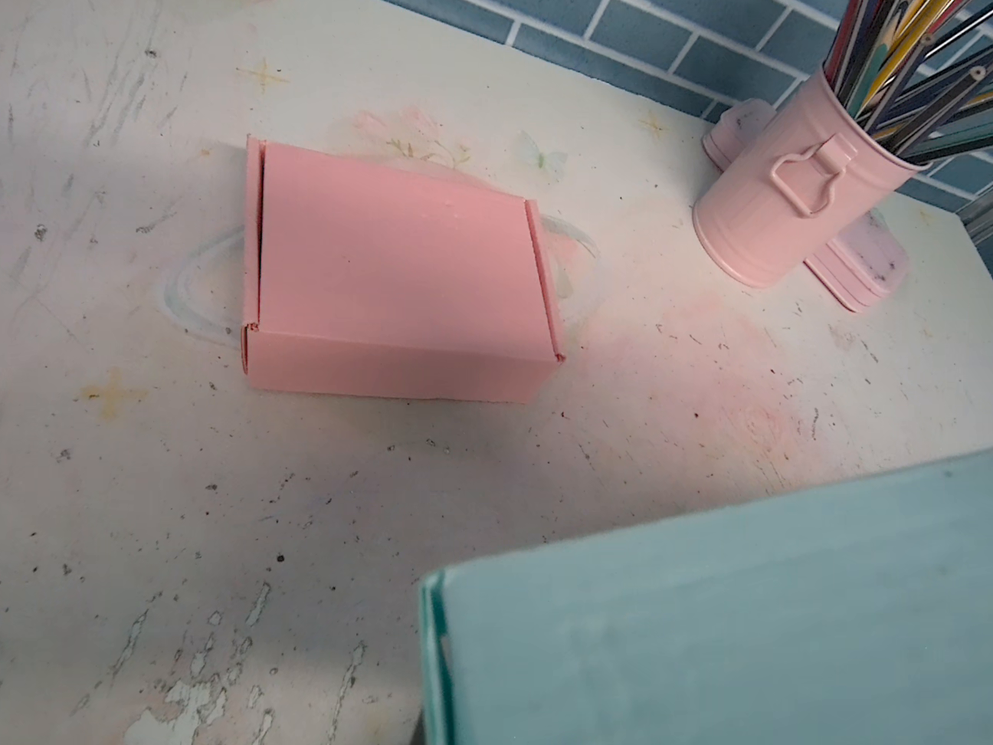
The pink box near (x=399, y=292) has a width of 0.15 m.
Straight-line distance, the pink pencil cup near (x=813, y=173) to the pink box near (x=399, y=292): 0.30 m.
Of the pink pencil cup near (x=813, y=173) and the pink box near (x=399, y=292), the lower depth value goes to the pink box.
